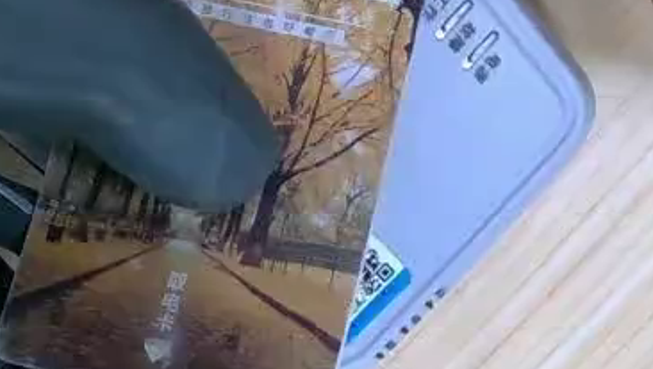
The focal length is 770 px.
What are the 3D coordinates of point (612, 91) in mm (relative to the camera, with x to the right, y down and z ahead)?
(72, -23, 206)

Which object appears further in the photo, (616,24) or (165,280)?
(616,24)

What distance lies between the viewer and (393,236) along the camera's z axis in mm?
167

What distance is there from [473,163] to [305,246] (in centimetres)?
5.9

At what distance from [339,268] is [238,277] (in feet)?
0.054

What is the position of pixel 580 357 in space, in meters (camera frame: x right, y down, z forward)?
(0.072, 0.049, 0.221)

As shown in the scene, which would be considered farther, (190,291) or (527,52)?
(527,52)

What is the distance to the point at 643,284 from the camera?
0.723ft

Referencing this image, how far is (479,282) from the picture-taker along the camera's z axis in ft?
0.676

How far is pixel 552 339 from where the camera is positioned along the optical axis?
0.217m

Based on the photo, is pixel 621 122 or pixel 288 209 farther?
pixel 621 122

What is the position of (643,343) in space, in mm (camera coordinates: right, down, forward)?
(91, 46, 226)

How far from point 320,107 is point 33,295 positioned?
0.055m

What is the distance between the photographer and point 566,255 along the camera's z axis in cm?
21.1

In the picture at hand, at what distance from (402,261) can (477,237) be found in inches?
0.69

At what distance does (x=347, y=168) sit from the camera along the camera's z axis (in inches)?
5.00

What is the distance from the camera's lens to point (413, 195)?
16.7cm

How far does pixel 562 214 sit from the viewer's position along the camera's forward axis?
0.685 ft

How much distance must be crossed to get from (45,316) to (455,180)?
0.297 ft

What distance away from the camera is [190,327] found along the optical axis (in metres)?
0.119

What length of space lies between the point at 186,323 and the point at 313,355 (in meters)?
0.021
